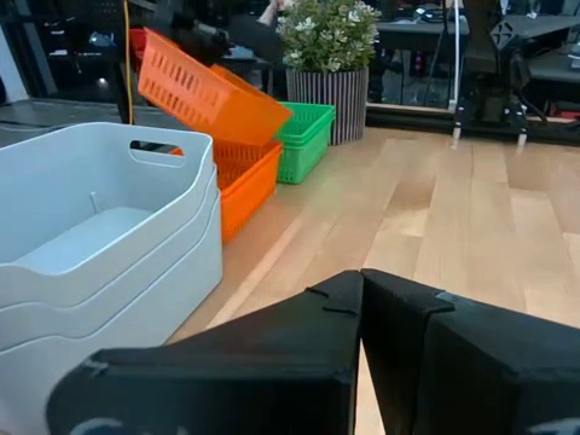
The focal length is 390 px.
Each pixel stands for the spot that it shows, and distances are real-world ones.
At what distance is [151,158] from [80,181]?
7.1 centimetres

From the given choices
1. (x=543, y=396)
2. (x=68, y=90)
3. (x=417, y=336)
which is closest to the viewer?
(x=543, y=396)

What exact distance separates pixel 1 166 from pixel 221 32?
22.9 cm

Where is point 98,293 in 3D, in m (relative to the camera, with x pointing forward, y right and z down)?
(0.217, -0.102, 0.040)

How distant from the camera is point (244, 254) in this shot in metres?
0.393

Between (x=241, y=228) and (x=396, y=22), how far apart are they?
1.056 meters

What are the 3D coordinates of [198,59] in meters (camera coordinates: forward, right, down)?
(0.424, -0.095, -0.167)

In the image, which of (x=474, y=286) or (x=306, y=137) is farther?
(x=306, y=137)

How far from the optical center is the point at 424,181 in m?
0.530

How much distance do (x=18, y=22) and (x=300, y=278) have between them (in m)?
3.431

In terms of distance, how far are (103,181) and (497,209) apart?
43.5 centimetres

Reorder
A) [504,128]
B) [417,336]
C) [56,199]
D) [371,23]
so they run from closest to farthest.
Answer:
[417,336]
[56,199]
[371,23]
[504,128]

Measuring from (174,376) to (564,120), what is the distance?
86.0 cm

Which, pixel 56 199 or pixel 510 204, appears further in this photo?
pixel 510 204

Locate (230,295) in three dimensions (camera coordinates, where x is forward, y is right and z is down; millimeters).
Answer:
(339, -50, 67)

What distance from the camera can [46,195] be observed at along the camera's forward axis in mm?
354

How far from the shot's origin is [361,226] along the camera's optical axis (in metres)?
0.431

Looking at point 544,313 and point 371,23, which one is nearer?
point 544,313

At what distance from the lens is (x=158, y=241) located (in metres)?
0.255

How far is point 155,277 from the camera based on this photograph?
25.9 centimetres

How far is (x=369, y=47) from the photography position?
1.947 ft

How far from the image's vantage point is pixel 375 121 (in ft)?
2.520

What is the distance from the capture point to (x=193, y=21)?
40.7cm
